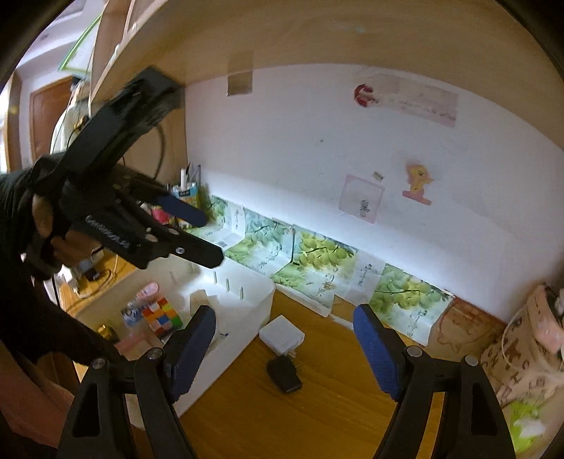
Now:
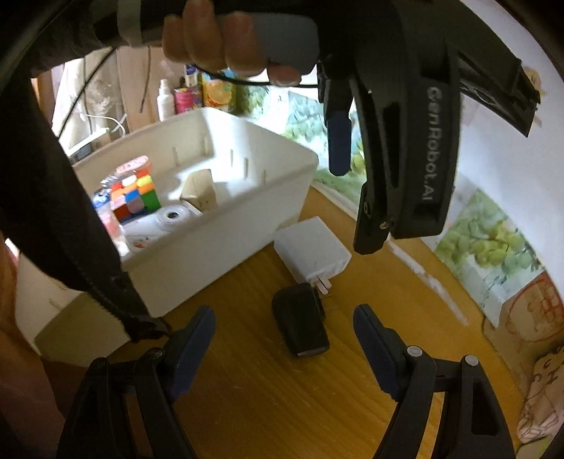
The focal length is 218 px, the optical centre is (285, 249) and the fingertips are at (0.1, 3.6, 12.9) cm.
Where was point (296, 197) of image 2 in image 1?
[267, 306]
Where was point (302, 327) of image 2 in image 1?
[285, 377]
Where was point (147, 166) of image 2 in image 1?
[159, 291]
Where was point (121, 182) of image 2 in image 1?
[149, 308]
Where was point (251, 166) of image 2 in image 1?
[231, 283]
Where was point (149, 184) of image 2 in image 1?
[172, 310]
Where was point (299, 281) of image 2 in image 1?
[278, 354]
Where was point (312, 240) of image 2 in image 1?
[281, 329]
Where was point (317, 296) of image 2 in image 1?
[290, 360]
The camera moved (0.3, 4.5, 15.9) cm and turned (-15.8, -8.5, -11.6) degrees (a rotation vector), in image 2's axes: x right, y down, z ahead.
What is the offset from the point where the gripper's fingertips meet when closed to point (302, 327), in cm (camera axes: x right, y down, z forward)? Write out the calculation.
In image 1: (285, 377)
Lens distortion: too large to triangulate
Estimated depth ≈ 15.7 cm
Right of the camera ≈ 1.3 cm
Down from the camera ≈ 5.9 cm
From the fingertips = (right, down, depth) − fingertips = (1.3, 5.9, 15.7) − (0.1, 3.6, 12.9) = (1.2, 2.3, 2.8) cm
Between the fingers? no
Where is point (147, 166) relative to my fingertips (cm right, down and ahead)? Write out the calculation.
In image 1: (159, 291)
Lens distortion: too large to triangulate
Estimated depth ≈ 23.7 cm
Right of the camera ≈ -18.8 cm
Down from the camera ≈ -11.4 cm
From the fingertips = (right, down, depth) − fingertips = (-18.8, -11.4, 23.7) − (0.1, 3.6, 12.9) = (-18.9, -15.0, 10.8) cm
Between the fingers? no
